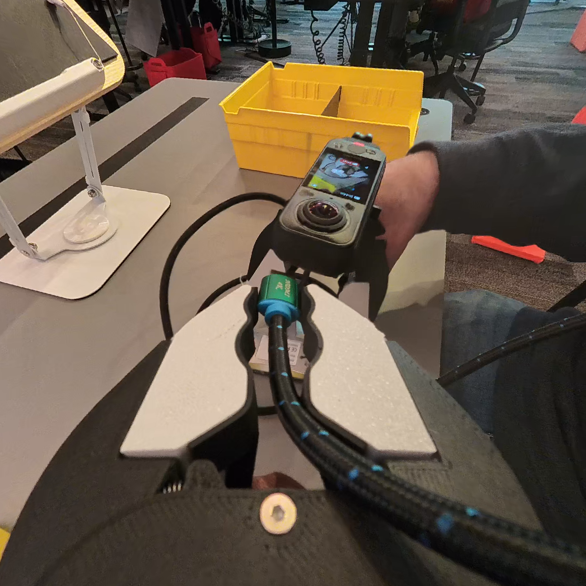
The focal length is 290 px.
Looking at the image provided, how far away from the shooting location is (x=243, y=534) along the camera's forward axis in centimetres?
4.4

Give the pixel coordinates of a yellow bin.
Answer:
(320, 116)

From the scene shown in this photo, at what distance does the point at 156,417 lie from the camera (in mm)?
66

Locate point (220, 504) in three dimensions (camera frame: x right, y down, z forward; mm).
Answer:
(-13, 37, 47)

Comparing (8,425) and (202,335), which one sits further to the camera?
(8,425)

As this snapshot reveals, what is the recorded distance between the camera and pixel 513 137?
24.8 cm

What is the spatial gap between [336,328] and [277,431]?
194mm

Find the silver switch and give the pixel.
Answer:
(294, 353)

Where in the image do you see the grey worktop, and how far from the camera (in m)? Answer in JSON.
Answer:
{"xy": [28, 340], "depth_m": 0.309}

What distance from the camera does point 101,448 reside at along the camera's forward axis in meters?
0.058

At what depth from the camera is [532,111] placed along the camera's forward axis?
242.4 centimetres

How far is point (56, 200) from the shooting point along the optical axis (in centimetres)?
47.9

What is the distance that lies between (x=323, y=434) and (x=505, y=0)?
9.147ft

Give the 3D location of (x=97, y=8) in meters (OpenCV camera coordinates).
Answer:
(-1.491, -2.143, 2.281)

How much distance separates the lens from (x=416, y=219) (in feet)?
0.836

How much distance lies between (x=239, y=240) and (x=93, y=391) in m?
0.254

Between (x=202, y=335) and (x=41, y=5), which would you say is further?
(x=41, y=5)

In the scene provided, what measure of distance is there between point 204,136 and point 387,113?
1.196 ft

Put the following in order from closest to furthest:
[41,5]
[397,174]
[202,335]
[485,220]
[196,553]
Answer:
[196,553], [202,335], [397,174], [485,220], [41,5]

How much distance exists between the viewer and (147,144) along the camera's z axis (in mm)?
600

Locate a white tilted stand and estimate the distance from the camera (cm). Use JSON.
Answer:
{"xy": [80, 236], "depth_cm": 40.4}
